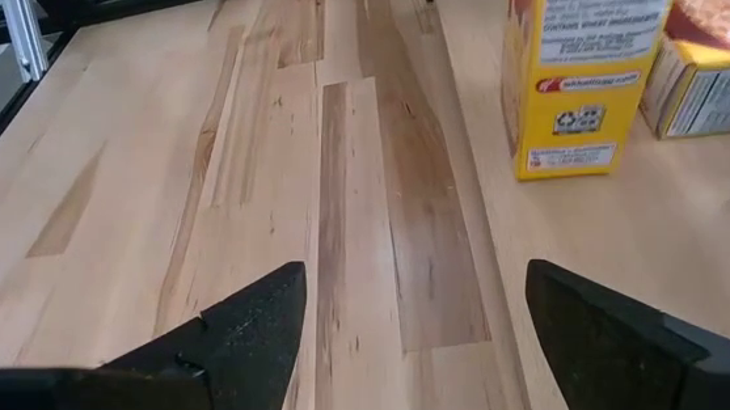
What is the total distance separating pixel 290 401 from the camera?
20.7 cm

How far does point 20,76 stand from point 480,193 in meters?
0.524

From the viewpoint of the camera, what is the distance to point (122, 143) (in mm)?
366

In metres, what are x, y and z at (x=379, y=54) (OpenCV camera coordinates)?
(0.013, -0.132, 0.370)

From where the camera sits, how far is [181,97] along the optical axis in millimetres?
393

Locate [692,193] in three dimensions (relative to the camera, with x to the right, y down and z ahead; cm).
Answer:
(17.9, -0.6, 22.2)

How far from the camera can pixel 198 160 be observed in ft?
1.090

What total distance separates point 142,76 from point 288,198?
0.254m

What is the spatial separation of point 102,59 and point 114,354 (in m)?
0.362

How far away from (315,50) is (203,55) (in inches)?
4.79

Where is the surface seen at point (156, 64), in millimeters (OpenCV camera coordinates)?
(-212, -143, 440)

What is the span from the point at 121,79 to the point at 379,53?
266 millimetres

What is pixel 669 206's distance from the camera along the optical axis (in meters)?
0.220

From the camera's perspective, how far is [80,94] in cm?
43.3

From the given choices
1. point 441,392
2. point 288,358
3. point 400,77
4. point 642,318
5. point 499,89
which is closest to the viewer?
point 642,318

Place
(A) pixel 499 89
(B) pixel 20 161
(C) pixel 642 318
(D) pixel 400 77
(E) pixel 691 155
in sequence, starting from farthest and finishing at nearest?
(B) pixel 20 161, (D) pixel 400 77, (A) pixel 499 89, (E) pixel 691 155, (C) pixel 642 318

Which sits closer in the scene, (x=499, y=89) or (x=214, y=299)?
(x=214, y=299)

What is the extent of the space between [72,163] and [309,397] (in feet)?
0.978

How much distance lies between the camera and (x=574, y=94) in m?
0.199

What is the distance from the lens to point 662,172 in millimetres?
234

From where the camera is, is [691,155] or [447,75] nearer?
[691,155]

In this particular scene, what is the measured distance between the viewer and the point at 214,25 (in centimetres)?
46.8

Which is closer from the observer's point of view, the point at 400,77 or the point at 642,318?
the point at 642,318
